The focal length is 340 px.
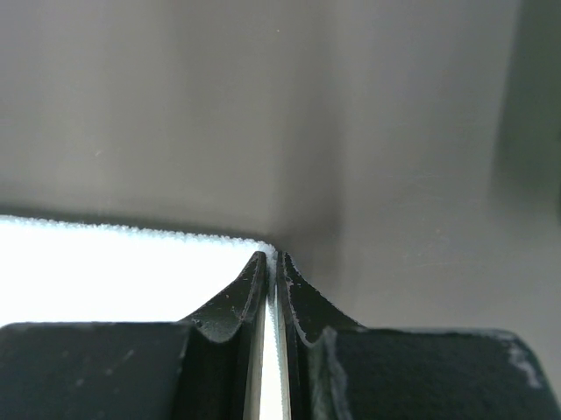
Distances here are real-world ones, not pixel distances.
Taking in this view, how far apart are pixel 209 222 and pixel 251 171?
1.22 inches

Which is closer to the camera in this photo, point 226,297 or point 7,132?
point 226,297

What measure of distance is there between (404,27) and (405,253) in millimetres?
88

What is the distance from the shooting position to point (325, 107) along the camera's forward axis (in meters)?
0.135

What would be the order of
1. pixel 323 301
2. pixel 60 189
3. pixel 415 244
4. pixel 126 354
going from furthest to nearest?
1. pixel 60 189
2. pixel 415 244
3. pixel 323 301
4. pixel 126 354

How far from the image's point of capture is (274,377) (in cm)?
17.3

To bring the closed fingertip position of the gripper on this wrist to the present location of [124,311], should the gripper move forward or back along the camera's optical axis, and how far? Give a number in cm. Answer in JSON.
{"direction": "forward", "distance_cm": 2.5}

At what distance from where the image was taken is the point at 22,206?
17.1 centimetres

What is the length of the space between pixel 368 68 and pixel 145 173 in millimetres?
105

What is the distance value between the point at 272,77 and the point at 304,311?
0.308 ft

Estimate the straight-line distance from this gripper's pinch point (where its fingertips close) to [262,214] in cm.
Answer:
2.0

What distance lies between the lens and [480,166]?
0.432ft

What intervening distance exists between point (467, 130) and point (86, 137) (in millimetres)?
162

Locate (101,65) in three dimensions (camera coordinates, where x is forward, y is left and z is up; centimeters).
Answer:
(14.6, 7.7, 6.3)

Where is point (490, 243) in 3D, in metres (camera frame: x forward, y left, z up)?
(0.139, -0.086, -0.013)

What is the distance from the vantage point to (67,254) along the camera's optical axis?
0.171 m

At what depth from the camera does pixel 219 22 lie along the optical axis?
0.133 m

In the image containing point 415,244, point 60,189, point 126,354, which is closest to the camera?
point 126,354

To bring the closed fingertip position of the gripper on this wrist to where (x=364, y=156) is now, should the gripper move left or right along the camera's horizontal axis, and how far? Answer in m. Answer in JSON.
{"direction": "right", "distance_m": 0.037}

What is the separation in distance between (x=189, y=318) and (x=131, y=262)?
0.102 m

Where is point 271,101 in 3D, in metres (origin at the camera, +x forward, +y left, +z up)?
(0.138, 0.004, 0.045)

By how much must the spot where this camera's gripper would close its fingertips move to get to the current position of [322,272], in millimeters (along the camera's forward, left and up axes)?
(5, -22, -7)

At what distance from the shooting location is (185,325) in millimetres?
34

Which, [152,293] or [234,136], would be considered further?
[152,293]

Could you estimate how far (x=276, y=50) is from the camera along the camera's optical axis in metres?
0.133

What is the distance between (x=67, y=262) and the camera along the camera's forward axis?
0.172 meters

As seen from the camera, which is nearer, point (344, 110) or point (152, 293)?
point (344, 110)
